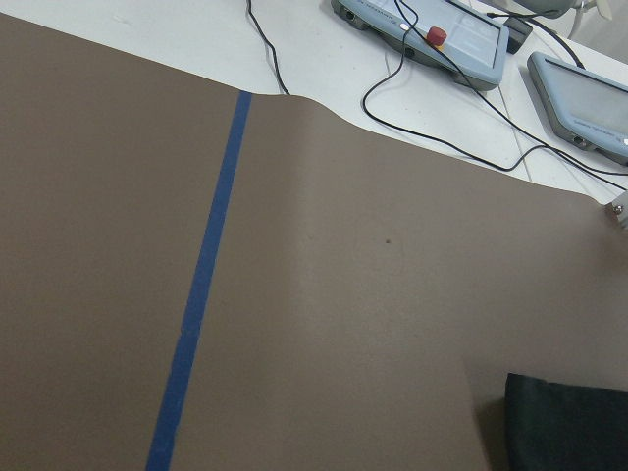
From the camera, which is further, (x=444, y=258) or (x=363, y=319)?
(x=444, y=258)

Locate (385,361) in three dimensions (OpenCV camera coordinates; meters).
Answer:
(0.042, 0.073, 0.269)

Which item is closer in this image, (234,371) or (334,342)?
(234,371)

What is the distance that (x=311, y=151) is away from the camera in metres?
0.348

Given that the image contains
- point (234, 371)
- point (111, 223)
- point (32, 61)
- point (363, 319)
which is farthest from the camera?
point (32, 61)

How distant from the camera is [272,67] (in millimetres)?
579

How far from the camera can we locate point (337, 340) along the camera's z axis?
266 mm

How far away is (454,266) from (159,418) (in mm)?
222

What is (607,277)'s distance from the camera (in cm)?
39.2

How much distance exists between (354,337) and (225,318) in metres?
0.077

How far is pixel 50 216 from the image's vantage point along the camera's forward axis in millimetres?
250

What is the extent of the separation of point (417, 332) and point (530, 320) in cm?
9.8

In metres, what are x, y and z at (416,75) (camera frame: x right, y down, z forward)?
(0.153, -0.245, 0.686)

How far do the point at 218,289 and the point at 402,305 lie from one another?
0.391ft

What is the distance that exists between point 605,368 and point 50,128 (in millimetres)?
409

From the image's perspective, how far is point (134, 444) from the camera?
0.202 meters

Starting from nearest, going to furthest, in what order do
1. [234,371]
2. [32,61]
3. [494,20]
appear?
1. [234,371]
2. [32,61]
3. [494,20]

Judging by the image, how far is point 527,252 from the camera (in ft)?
1.221

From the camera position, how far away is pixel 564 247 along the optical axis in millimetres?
393

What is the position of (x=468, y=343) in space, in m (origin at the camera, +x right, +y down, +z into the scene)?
(0.100, 0.069, 0.297)

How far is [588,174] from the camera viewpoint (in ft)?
2.255

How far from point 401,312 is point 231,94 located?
0.210 meters

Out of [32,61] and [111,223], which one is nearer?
[111,223]
